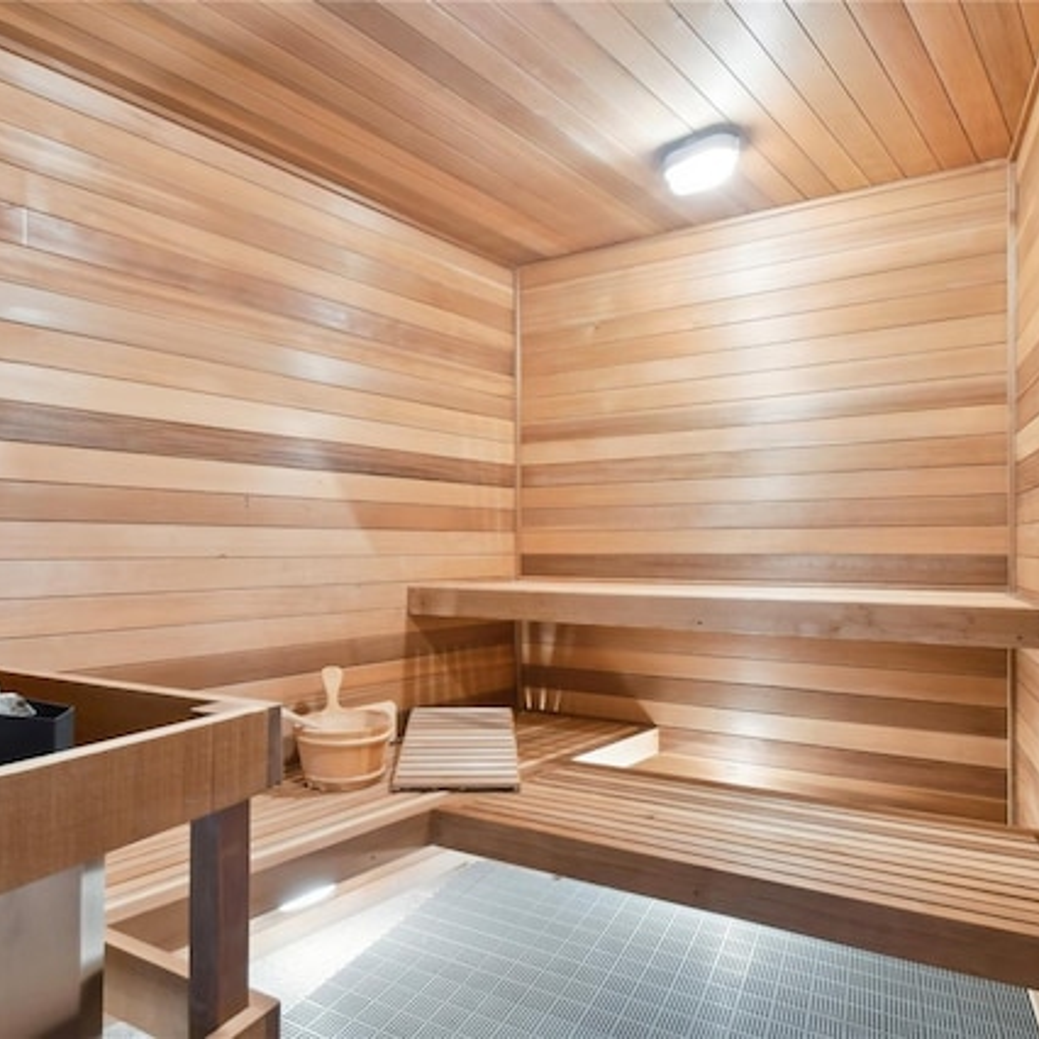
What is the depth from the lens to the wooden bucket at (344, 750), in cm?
206.2
